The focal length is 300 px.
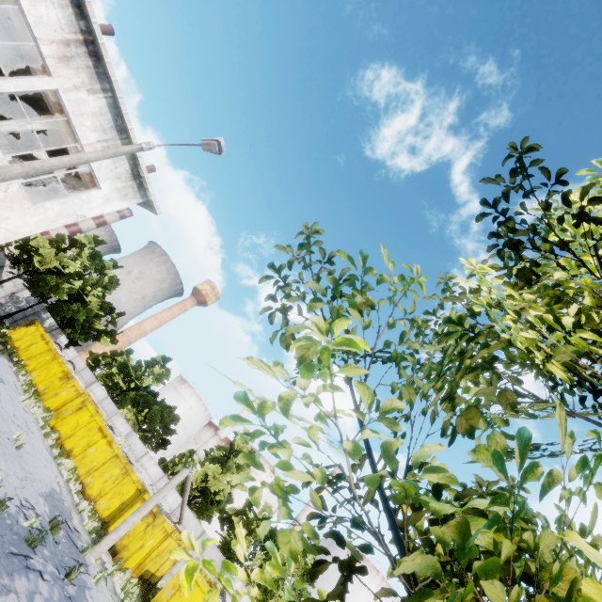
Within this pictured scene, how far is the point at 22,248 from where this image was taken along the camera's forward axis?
23.0 metres

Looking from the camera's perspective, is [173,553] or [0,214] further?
[0,214]

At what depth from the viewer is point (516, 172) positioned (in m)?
2.87

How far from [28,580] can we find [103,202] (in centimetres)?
1345

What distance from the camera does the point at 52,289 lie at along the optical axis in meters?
26.5

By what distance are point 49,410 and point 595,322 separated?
2981 centimetres

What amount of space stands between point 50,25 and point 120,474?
2153 cm

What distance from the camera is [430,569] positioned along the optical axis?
1034 millimetres

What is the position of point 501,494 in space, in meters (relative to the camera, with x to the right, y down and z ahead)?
(0.80, 0.77, 1.19)

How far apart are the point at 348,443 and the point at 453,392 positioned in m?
0.99

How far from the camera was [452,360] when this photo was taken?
2.44m

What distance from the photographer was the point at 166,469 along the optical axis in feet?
114

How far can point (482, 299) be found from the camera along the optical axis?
3141mm

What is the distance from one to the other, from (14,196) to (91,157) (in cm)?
514

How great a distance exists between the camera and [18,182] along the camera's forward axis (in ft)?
37.7

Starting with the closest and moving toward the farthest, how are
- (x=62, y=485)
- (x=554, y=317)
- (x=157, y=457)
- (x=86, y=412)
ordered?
(x=554, y=317), (x=62, y=485), (x=86, y=412), (x=157, y=457)

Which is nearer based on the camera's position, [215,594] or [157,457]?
[215,594]

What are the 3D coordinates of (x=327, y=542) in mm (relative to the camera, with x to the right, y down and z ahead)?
(4158, 37423, 46688)

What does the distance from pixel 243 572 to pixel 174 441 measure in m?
73.0

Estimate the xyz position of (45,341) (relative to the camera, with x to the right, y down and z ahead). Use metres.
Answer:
(-23.16, 3.71, 27.30)

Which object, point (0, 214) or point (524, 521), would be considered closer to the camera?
point (524, 521)

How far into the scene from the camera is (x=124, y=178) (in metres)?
14.1

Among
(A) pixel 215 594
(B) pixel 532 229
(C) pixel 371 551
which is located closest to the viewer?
(A) pixel 215 594
